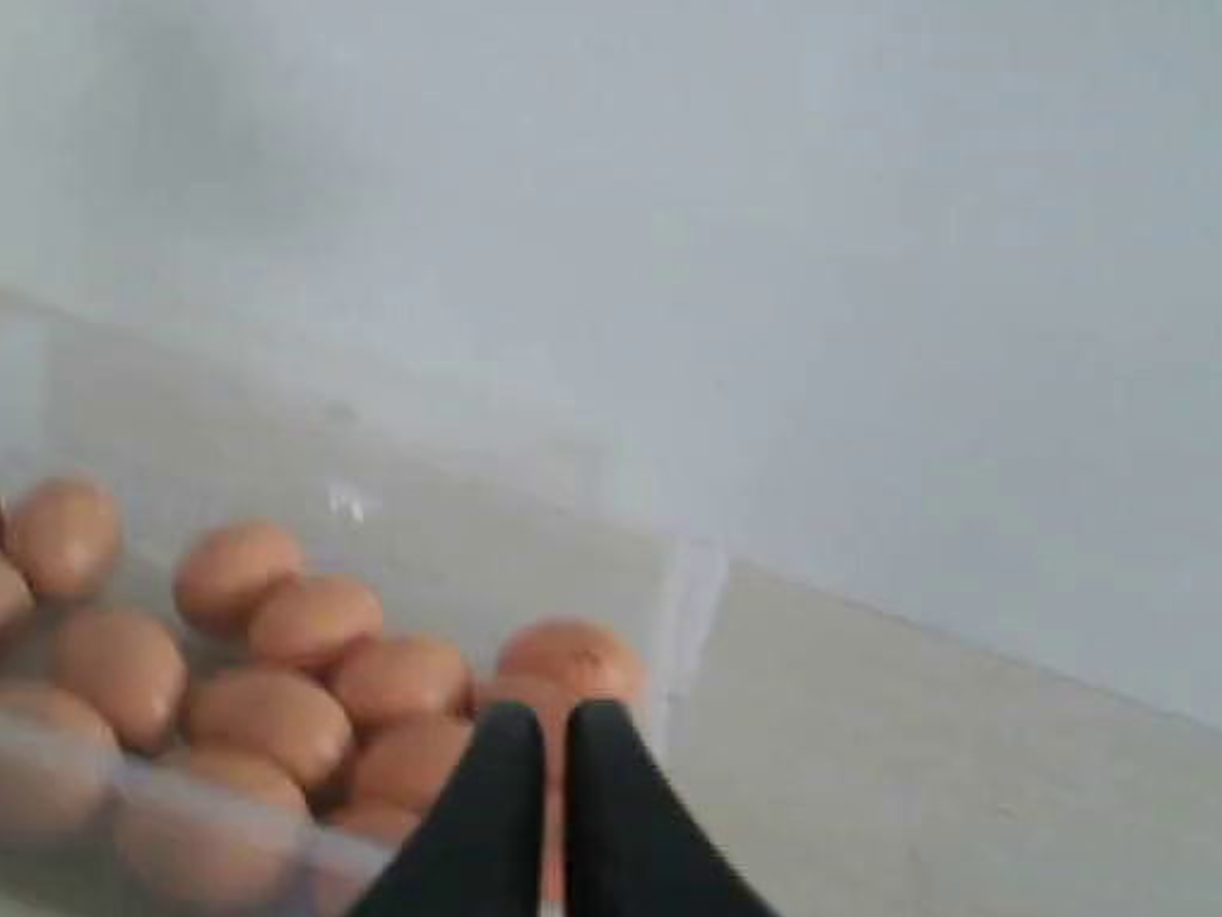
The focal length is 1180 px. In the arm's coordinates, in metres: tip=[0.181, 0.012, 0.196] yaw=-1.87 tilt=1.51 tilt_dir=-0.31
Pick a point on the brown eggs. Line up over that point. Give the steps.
Brown eggs: pixel (311, 626)
Going straight down, the gripper lands: below the picture
Gap right in the picture ≈ -0.049 m
Gap up in the picture ≈ 0.278 m
Picture right, in the arm's axes = (cos(yaw), sin(yaw)) = (cos(-1.87), sin(-1.87)) = (-0.295, -0.956)
Picture up, in the arm's axes = (-sin(yaw), cos(yaw)) = (0.956, -0.295)
Move = gap right · picture right + gap up · picture up = -0.049 · (-0.295, -0.956) + 0.278 · (0.956, -0.295) = (0.280, -0.035) m
Target = tip + move = (0.181, 0.012) + (0.280, -0.035) = (0.461, -0.023) m
Length of the move = √(0.280² + (-0.035)²) = 0.282 m
Lined up before the move (within 0.02 m)? 0.282 ≥ 0.02, so no
